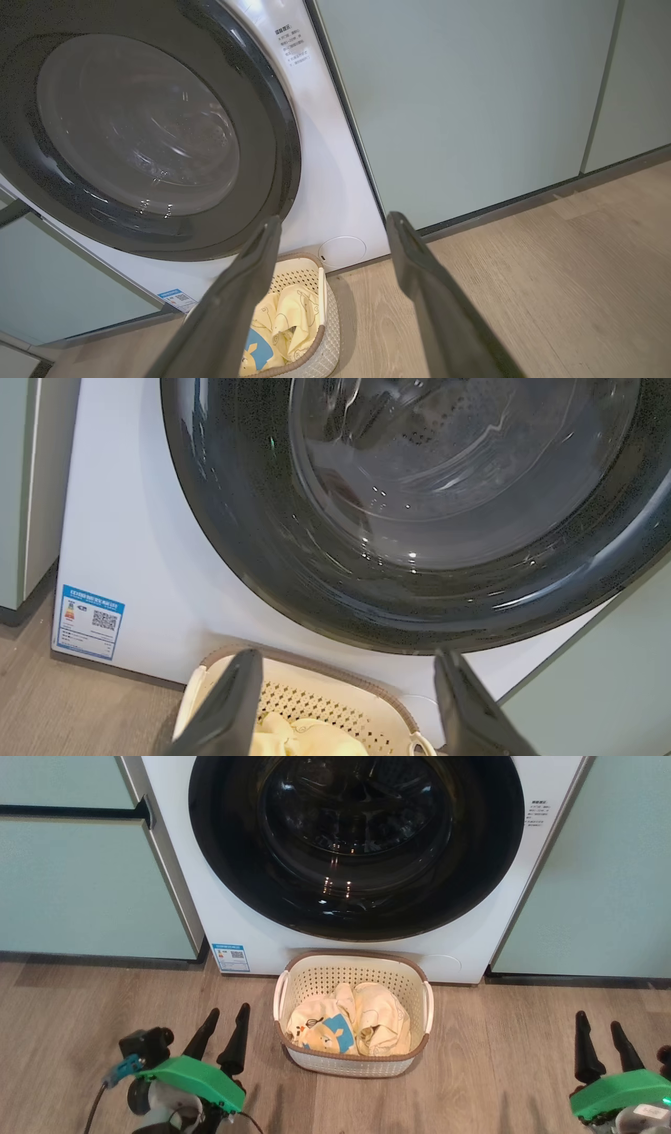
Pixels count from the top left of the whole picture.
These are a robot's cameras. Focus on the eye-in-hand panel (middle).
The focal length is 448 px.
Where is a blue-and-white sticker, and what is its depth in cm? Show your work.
Pixel: (88, 620)
Opposite edges: (58, 616), (118, 630)
Apparent size = sqrt((118 - 58)^2 + (630 - 616)^2) = 62 px
Actual size ≈ 7.2 cm
Depth = focal length * actual size / apparent size = 448 * 7.2 / 62 = 52.0 cm
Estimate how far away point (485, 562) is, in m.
0.470
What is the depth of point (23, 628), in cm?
61.0
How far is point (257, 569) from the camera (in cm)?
44.2
